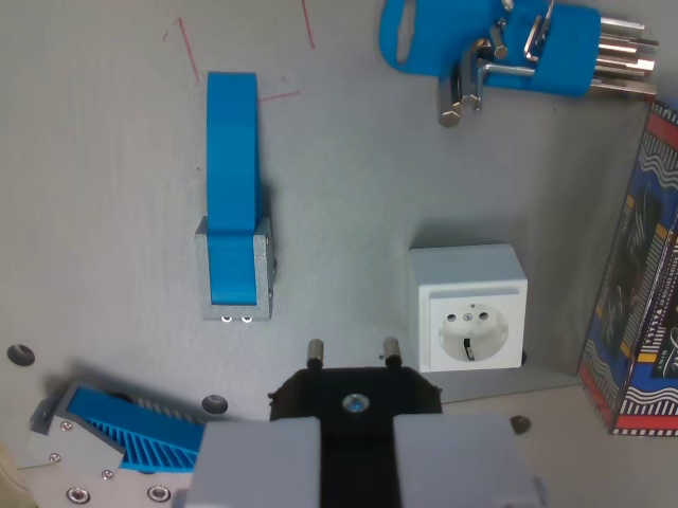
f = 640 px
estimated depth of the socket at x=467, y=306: 0.377m
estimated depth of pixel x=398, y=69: 0.344m
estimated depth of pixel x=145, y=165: 0.375m
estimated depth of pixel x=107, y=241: 0.397m
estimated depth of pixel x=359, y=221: 0.391m
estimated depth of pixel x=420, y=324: 0.370m
